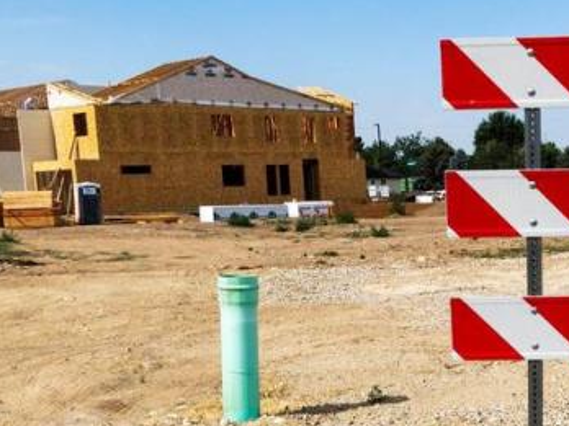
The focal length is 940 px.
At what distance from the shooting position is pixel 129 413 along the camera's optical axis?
789cm

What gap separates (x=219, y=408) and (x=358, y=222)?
33.2 m

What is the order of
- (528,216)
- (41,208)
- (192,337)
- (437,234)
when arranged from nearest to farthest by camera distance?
(528,216) → (192,337) → (437,234) → (41,208)

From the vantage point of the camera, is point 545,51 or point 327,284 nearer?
point 545,51

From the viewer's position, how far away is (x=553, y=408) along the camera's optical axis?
22.2 feet

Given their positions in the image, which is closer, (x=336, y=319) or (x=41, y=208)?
(x=336, y=319)

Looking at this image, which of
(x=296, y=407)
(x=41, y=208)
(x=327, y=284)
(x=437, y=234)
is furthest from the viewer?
(x=41, y=208)

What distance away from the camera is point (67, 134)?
4689 cm

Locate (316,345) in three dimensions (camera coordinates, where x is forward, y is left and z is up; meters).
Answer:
(10.46, -0.35, -1.47)

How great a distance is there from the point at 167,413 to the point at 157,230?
28.0 meters

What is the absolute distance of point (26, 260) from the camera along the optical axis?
2279 cm

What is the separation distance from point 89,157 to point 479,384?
38687mm

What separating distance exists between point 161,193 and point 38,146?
7041 mm

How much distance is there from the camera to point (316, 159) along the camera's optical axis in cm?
5233

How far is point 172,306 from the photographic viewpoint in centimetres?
1449

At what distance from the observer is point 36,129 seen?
4896 cm

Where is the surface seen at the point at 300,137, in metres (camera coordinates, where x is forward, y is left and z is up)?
(51.61, -0.94, 3.98)

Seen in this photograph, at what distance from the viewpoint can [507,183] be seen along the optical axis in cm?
385

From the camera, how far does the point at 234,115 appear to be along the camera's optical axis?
160ft

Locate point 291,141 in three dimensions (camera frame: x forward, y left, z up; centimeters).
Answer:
(5132, -50, 378)

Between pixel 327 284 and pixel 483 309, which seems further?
pixel 327 284

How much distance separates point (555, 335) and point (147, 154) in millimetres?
42822

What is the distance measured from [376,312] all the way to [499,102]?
9.07 m
